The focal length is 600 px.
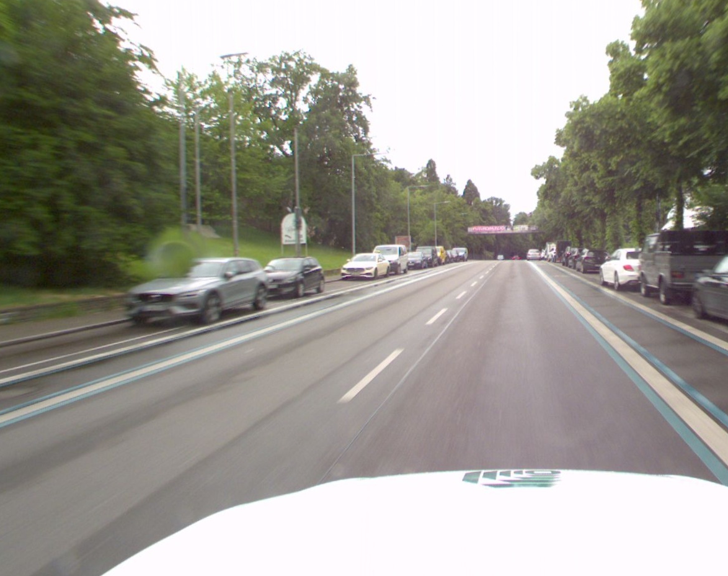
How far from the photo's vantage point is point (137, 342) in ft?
41.3

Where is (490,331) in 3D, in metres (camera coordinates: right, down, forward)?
(2.31, 0.76, 10.56)

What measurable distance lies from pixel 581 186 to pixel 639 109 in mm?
24456

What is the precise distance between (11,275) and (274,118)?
40.6m

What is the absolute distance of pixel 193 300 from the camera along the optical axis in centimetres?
1486

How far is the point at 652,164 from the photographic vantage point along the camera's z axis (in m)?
24.2

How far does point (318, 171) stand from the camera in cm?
5751

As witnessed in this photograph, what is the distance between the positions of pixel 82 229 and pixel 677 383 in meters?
17.0

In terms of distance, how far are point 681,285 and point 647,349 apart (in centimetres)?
691

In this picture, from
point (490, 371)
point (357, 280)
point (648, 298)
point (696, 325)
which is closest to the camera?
point (490, 371)

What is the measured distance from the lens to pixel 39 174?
697 inches

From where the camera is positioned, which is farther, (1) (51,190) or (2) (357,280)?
(2) (357,280)

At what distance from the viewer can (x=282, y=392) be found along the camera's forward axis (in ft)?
23.1

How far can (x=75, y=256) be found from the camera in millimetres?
20920

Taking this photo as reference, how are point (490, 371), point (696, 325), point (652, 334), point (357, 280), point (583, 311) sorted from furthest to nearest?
point (357, 280) > point (583, 311) > point (696, 325) > point (652, 334) > point (490, 371)

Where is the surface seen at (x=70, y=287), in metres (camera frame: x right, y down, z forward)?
(-8.43, -0.10, 20.81)

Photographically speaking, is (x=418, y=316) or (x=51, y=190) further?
(x=51, y=190)

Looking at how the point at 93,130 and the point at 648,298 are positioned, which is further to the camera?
the point at 93,130

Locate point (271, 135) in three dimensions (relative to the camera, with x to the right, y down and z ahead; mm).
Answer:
(-7323, -13117, 54456)

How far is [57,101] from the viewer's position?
59.6 feet

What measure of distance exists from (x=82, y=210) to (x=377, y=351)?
12361 millimetres

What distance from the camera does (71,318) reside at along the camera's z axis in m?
16.9

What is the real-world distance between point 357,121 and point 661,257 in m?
48.4
